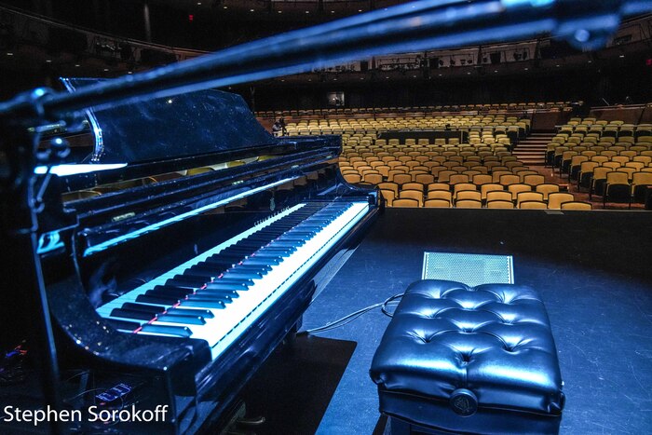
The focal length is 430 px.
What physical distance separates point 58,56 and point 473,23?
1446cm

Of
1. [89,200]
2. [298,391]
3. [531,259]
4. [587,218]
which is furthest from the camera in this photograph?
[587,218]

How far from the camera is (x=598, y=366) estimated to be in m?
1.94

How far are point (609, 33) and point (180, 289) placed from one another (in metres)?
1.08

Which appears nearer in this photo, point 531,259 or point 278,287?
point 278,287

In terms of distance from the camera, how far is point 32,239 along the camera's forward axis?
2.20ft

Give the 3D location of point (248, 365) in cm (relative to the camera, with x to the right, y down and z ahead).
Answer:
(-19, 36, 104)

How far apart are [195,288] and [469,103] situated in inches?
910

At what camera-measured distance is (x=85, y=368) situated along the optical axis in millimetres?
807

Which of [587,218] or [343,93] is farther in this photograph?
[343,93]

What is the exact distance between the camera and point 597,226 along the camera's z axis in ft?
11.6

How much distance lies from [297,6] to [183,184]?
20.6 m

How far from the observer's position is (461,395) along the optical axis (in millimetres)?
1271

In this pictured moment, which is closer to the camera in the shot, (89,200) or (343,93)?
(89,200)

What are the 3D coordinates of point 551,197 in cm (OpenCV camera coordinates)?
(268, -24, 511)

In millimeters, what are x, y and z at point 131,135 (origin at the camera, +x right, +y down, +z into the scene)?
(-772, -326, 1712)

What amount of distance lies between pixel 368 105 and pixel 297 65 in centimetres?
2365

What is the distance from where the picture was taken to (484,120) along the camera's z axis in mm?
16766

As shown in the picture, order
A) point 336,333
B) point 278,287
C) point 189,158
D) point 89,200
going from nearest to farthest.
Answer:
point 89,200, point 278,287, point 189,158, point 336,333

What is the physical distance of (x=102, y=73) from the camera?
14.0 meters

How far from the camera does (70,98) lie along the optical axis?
1.71ft

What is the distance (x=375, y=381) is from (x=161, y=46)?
18408 millimetres

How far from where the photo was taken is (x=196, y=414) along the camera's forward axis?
0.84 meters
